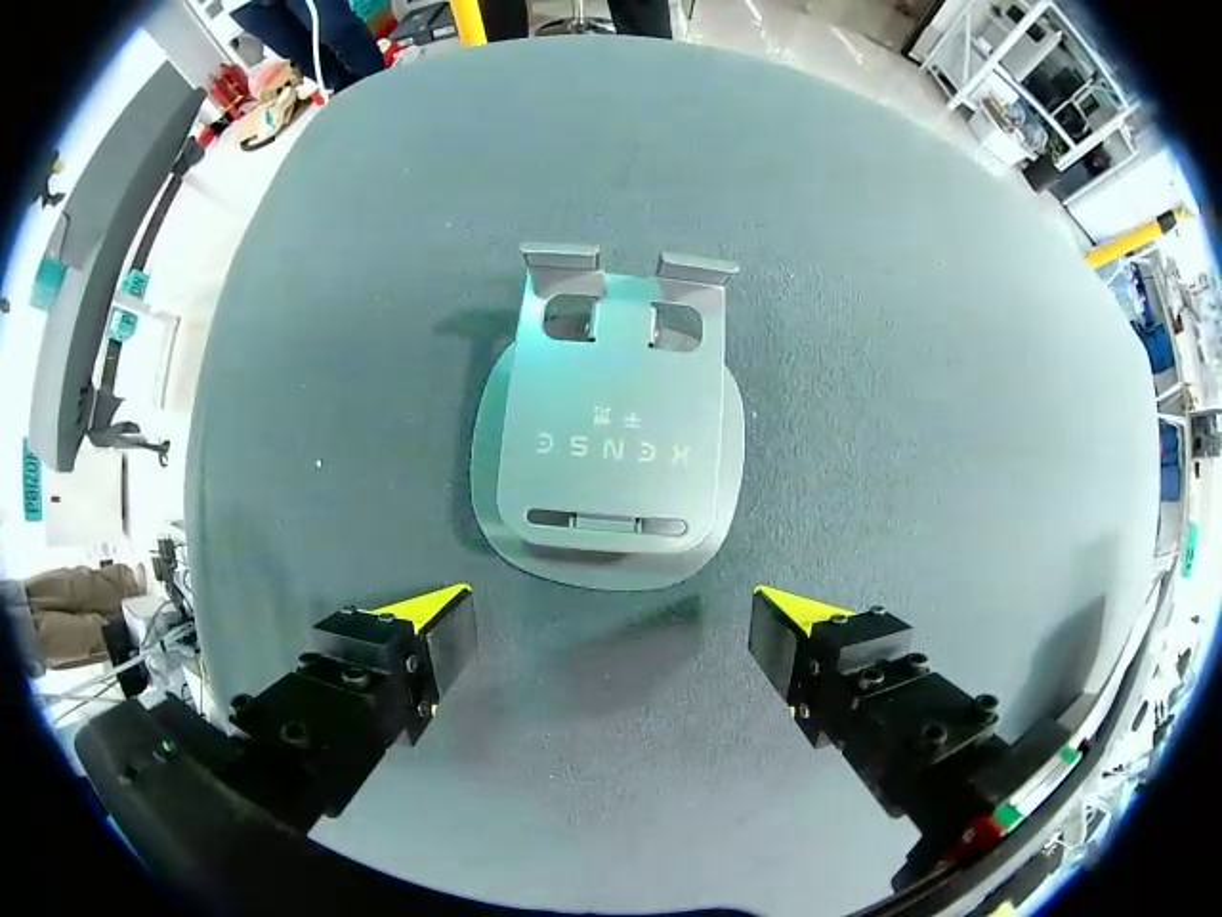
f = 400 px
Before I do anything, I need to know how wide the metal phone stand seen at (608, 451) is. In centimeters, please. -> 8.3 centimeters.
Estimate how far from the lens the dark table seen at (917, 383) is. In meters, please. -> 0.129 meters.
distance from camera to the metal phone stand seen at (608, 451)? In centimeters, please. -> 10.4 centimeters.
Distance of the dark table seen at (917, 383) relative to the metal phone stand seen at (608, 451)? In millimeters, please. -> 130 millimeters.
